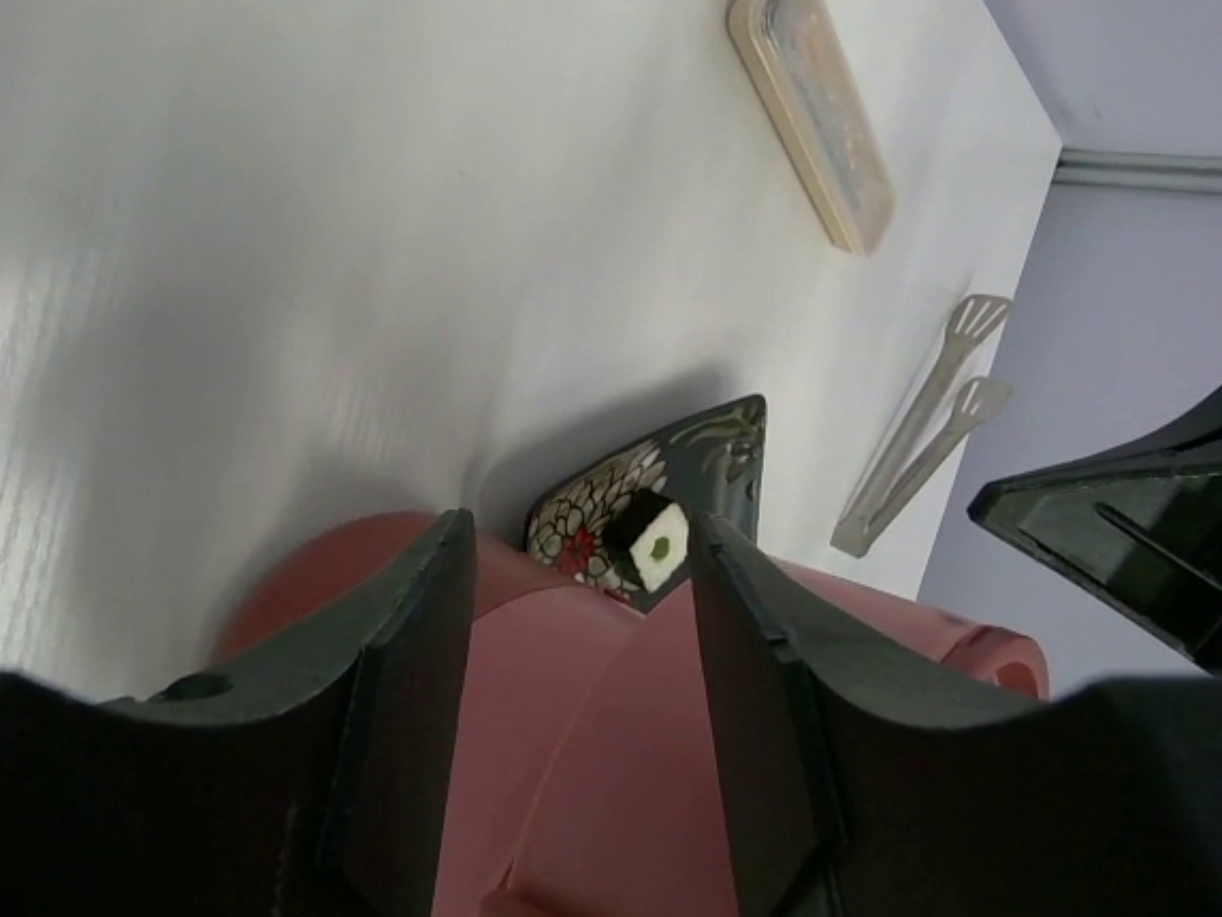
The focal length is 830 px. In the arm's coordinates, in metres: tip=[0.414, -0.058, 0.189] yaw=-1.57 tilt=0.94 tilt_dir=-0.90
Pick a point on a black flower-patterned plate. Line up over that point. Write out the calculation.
Black flower-patterned plate: pixel (702, 459)
Spot straight below the gripper: (186, 354)
Error right in the picture ~ 0.256 m
Error up in the picture ~ -0.103 m
Picture right, in the arm's axes = (cos(yaw), sin(yaw)) = (cos(-1.57), sin(-1.57)) = (0.001, -1.000)
Picture up, in the arm's axes = (-sin(yaw), cos(yaw)) = (1.000, 0.001)
Move = error right * picture right + error up * picture up = 0.256 * (0.001, -1.000) + (-0.103) * (1.000, 0.001) = (-0.103, -0.256) m
Target = tip + move = (0.414, -0.058) + (-0.103, -0.256) = (0.311, -0.314) m
Length of the move = sqrt((-0.103)**2 + (-0.256)**2) = 0.276 m
Lined up already (within 0.02 m)? 0.276 >= 0.02, so no
